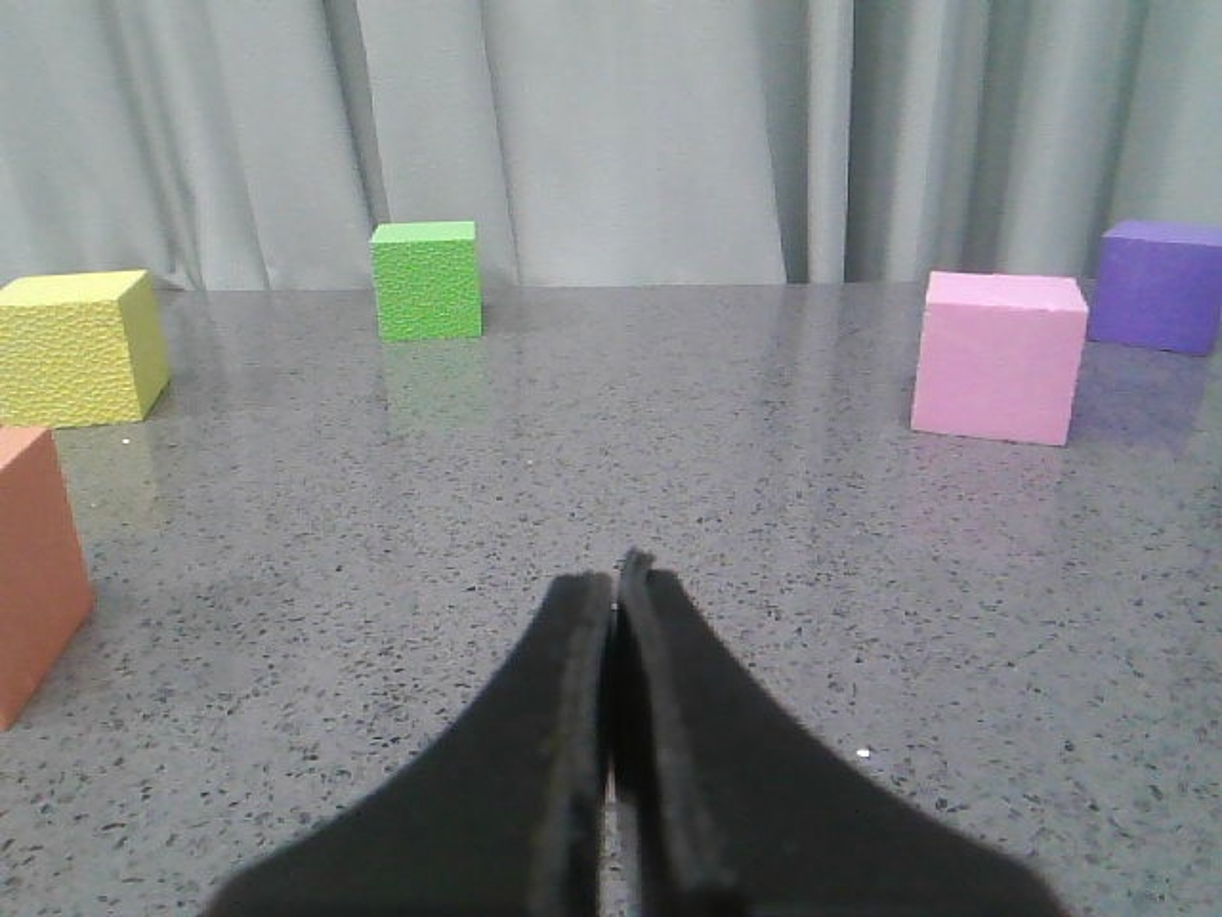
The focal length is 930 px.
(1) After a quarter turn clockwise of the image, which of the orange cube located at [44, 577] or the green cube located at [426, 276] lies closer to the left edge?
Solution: the orange cube
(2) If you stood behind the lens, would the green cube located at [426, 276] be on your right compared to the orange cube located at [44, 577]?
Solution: yes
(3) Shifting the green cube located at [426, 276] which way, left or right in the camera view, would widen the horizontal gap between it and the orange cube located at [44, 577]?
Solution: right
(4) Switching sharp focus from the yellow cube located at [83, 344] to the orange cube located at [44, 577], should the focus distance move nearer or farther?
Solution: nearer
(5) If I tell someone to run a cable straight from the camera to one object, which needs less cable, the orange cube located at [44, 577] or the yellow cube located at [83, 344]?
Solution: the orange cube
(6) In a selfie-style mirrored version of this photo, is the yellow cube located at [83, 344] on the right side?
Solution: yes
